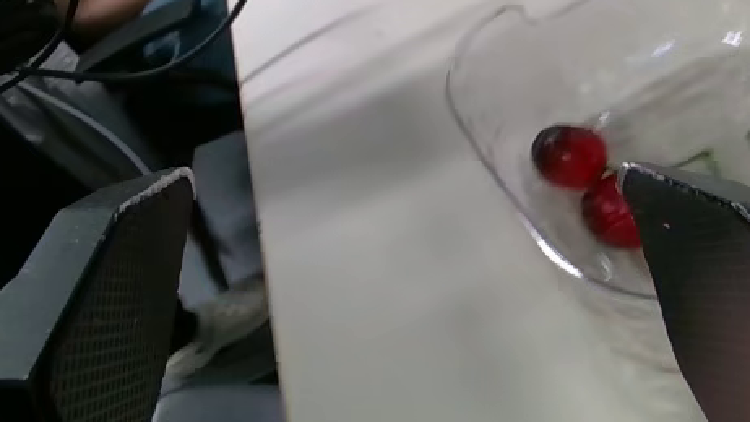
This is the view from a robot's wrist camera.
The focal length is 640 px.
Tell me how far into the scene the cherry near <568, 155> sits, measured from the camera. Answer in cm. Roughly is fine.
27 centimeters.
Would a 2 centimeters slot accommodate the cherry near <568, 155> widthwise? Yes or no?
No.
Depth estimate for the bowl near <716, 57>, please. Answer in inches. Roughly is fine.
11 inches.
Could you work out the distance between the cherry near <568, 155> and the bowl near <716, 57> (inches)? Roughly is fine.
3 inches.
